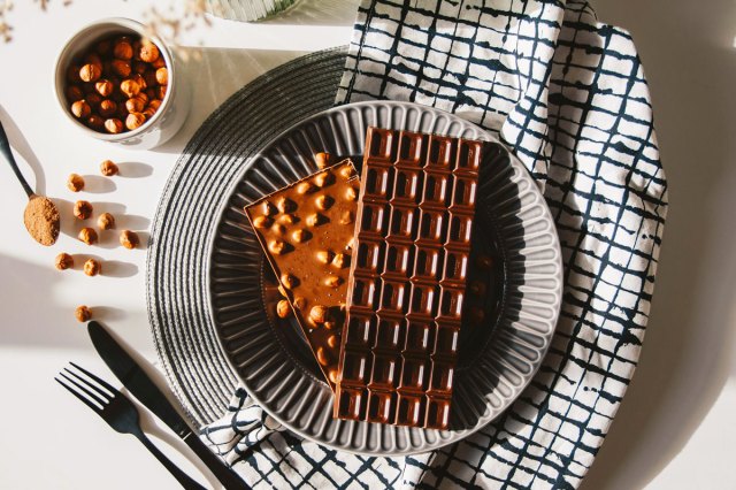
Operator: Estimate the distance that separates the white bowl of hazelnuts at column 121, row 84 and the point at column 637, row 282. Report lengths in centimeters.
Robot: Roughly 35.3 cm.
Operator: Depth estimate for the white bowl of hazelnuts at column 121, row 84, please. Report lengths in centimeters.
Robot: It's 68.0 cm away.
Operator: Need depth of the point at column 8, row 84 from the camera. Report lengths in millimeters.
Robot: I'd say 719 mm.
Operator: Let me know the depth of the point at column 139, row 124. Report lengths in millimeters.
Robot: Maybe 673 mm.
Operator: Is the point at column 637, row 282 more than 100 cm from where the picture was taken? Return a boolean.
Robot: False
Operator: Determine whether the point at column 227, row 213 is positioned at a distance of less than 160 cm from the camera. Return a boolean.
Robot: True
